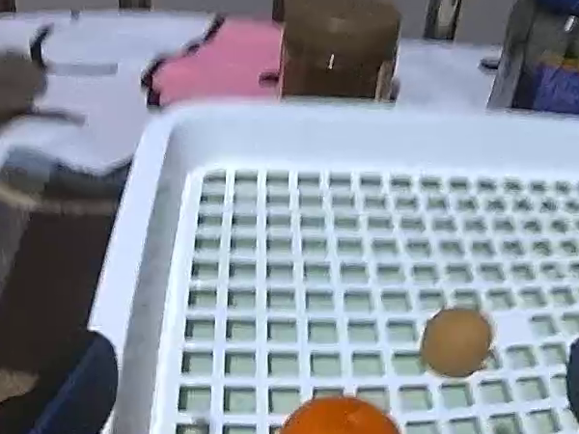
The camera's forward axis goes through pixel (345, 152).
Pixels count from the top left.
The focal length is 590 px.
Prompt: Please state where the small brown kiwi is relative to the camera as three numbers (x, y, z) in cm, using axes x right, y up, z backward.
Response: (4.1, -6.1, -20.1)

